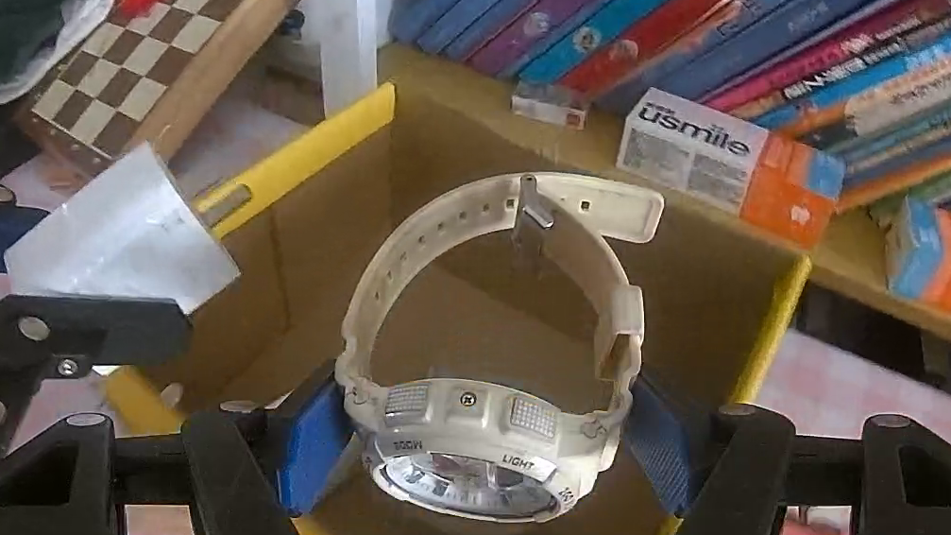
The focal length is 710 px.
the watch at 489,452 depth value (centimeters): 11.4
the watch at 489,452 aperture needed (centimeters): 5.8
